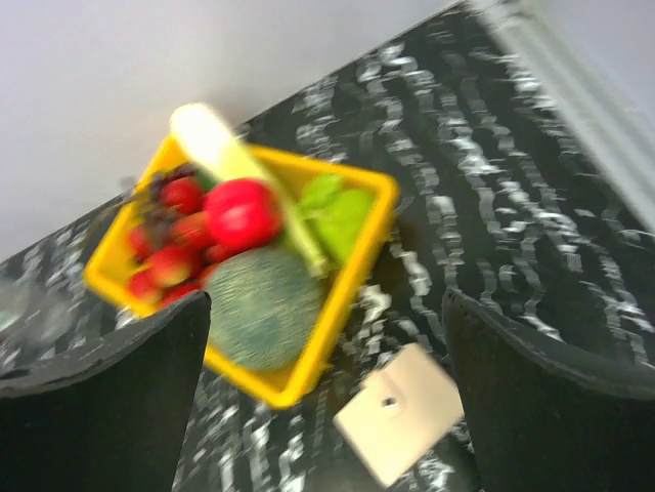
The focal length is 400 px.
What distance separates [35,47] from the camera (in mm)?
459

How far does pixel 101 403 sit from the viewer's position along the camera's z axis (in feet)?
0.26

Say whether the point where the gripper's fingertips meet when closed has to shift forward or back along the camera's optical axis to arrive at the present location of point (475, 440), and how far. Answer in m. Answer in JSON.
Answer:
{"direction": "back", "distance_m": 0.032}

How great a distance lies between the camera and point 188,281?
16.34 inches

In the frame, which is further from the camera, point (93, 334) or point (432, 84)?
point (93, 334)

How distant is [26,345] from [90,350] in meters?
0.70

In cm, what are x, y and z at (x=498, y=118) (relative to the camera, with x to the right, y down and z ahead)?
(19.1, -15.0, 45.4)

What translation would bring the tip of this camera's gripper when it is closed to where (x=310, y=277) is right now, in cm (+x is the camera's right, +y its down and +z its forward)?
(-1.8, 0.7, 23.9)

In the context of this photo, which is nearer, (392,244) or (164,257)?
(164,257)

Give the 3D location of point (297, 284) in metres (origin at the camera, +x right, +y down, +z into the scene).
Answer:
(-0.032, 0.031, 0.370)

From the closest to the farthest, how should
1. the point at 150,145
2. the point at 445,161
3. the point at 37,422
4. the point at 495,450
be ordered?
the point at 37,422 < the point at 495,450 < the point at 445,161 < the point at 150,145

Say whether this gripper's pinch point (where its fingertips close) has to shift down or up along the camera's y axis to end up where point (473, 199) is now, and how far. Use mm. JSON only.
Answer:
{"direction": "up", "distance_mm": 74}

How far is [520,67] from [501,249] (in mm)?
233

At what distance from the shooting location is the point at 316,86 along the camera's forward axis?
59.3 cm

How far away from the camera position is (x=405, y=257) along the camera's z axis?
434 mm

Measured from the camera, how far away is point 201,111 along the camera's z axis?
1.639 feet

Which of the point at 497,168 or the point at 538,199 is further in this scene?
the point at 497,168

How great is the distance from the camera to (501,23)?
0.50 meters

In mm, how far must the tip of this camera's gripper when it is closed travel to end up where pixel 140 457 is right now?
76

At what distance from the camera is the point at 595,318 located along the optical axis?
13.53 inches

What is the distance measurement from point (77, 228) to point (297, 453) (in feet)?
1.85

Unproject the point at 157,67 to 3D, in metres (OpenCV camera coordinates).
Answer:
(-0.227, -0.238, 0.517)

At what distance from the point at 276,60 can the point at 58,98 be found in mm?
291

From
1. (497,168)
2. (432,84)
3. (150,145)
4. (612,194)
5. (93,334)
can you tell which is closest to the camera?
(612,194)

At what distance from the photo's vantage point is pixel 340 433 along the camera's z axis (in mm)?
391

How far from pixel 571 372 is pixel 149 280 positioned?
1.292 ft

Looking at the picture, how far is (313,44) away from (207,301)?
0.50 m
